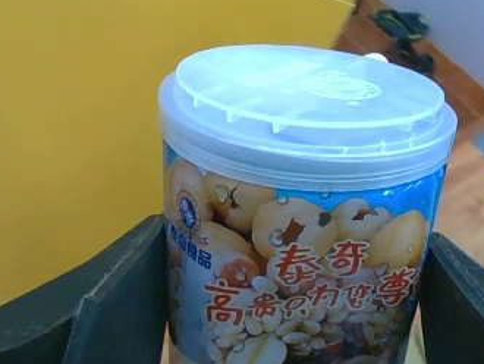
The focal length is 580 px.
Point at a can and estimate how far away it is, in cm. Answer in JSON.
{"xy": [307, 156], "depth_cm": 9.7}
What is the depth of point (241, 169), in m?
0.101
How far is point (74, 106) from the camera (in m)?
0.299
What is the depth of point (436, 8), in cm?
94.2
